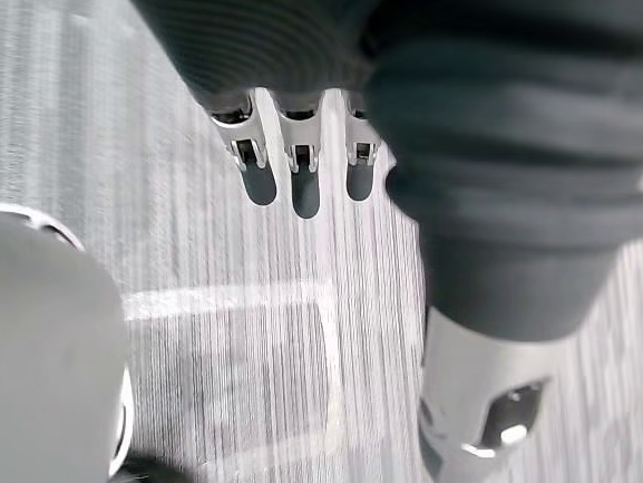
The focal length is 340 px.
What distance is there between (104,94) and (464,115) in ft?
1.96

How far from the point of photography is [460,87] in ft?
0.15

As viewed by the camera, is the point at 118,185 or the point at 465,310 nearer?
the point at 465,310

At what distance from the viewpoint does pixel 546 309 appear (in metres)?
0.06

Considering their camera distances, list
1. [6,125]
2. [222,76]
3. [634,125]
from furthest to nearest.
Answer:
1. [6,125]
2. [222,76]
3. [634,125]

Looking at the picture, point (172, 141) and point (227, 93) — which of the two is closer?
point (227, 93)

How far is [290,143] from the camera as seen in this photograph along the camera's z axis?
0.13 m

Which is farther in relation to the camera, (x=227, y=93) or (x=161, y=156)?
(x=161, y=156)

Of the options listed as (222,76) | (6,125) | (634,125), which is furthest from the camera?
(6,125)

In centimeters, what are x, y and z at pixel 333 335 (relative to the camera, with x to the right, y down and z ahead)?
(2.1, 17.0, 59.6)

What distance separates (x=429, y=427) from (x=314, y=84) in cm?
8.4

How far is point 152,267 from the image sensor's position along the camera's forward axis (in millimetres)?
492

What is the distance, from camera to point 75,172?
0.47m

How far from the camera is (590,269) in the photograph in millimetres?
52

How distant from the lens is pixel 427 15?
4.2 centimetres

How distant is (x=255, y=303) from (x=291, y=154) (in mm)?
438

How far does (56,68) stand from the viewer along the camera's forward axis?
47.8cm

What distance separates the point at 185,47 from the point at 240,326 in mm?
515

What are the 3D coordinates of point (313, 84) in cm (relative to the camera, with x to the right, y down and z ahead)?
(-0.2, -3.0, 6.6)

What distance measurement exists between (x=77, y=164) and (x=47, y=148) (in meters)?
0.04

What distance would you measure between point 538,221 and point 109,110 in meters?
0.59

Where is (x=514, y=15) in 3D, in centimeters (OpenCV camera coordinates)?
(2.1, -2.5, 3.9)

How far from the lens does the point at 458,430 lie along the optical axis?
7.8 centimetres
